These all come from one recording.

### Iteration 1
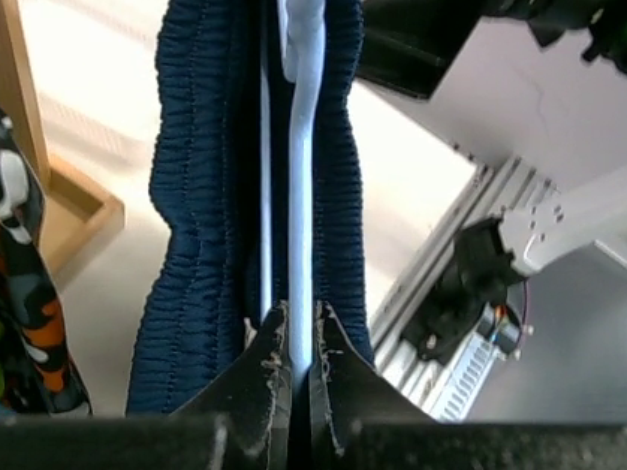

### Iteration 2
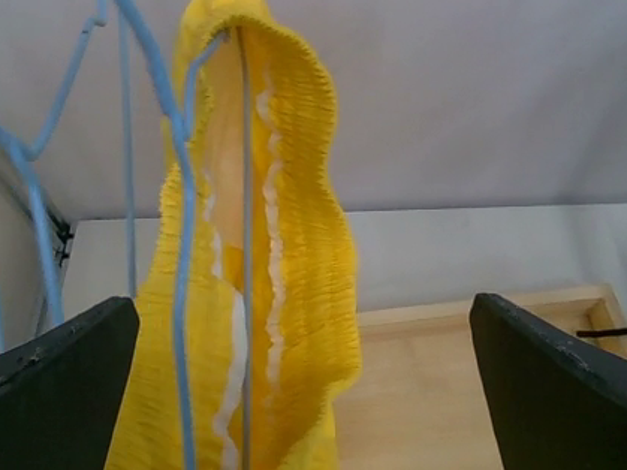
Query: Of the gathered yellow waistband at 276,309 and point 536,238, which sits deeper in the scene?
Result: point 536,238
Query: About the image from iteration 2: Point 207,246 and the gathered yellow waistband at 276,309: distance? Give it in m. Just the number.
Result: 0.099
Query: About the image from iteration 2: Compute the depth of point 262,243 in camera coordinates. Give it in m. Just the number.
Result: 0.375
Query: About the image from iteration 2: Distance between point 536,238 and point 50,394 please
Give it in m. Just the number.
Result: 0.700
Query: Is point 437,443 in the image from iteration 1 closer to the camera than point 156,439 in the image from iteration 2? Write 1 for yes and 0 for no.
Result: 1
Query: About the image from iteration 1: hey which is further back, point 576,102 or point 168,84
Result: point 576,102
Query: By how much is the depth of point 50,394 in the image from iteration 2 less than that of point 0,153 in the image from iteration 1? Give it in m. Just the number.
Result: 0.198
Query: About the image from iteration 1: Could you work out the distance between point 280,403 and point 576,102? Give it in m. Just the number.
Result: 0.895
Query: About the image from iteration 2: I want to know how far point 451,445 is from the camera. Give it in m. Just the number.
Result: 0.587
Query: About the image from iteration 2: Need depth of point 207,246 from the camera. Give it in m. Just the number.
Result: 0.283
